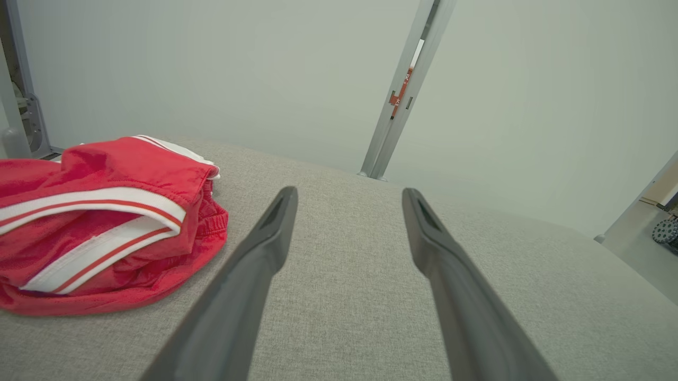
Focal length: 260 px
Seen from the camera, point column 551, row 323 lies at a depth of 296 mm.
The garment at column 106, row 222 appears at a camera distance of 177 mm.
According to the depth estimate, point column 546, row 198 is 897 mm from the camera.
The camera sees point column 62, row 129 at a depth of 745 mm.
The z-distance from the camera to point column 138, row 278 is 203 mm.
